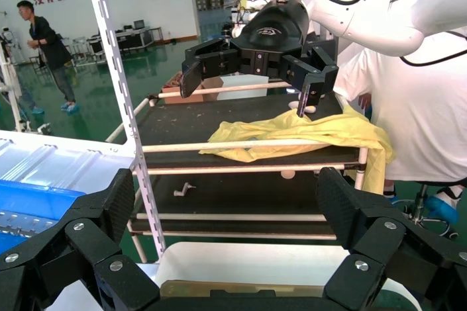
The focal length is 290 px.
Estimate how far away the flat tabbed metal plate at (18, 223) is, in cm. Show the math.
Real span ≈ 3.9 cm
Opposite edges: (17, 236), (21, 213)
Span in pixels = √((21 − 17)² + (236 − 213)²) = 23 px
Depth = focal length × real span ÷ span in pixels = 290 × 3.9 ÷ 23 = 49.2 cm
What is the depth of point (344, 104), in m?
1.266
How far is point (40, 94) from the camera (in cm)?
456.3
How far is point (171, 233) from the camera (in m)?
1.411
